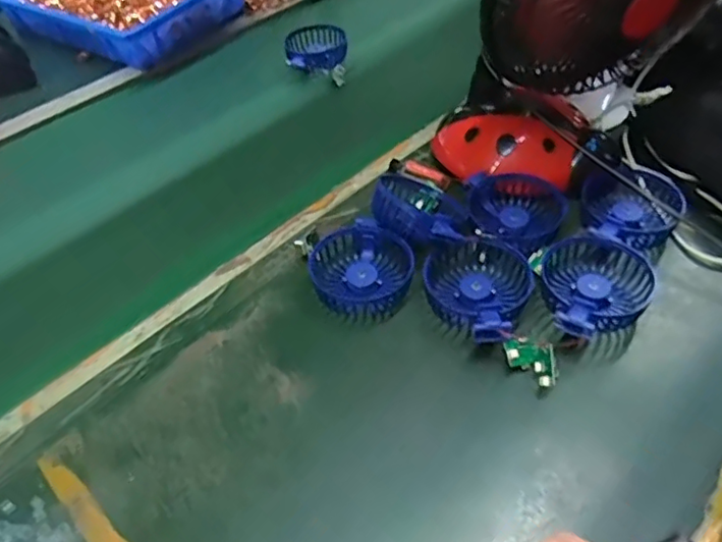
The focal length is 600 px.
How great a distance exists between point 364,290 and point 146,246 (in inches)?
10.84

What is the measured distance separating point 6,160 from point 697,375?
812 mm

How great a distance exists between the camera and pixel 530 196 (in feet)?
1.95

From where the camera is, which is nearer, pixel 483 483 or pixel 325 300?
pixel 483 483

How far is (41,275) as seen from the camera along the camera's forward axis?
61.0 centimetres

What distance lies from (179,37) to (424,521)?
0.75 meters

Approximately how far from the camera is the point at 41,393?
0.48 meters

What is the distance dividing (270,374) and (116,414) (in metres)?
0.12

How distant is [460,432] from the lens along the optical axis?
17.38 inches

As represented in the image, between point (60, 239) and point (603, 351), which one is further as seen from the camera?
point (60, 239)

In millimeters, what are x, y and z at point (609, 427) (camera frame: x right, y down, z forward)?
(183, 115, 445)

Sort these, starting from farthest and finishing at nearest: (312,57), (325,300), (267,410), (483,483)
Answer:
1. (312,57)
2. (325,300)
3. (267,410)
4. (483,483)

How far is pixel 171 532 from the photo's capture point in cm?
40.3

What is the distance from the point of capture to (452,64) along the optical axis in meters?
1.09

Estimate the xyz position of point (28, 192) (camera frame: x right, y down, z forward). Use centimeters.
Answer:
(-43.9, -10.4, 79.4)

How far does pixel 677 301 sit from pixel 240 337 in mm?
369

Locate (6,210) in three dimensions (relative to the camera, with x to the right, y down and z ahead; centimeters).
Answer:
(-46.0, -7.9, 78.1)

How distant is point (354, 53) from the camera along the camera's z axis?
1.09 m

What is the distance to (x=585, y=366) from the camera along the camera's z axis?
1.562 ft

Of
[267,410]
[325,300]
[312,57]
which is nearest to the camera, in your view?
[267,410]

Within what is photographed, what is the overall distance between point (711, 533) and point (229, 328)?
37.9 centimetres

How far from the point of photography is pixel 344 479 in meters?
0.42

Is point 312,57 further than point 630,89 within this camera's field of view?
Yes
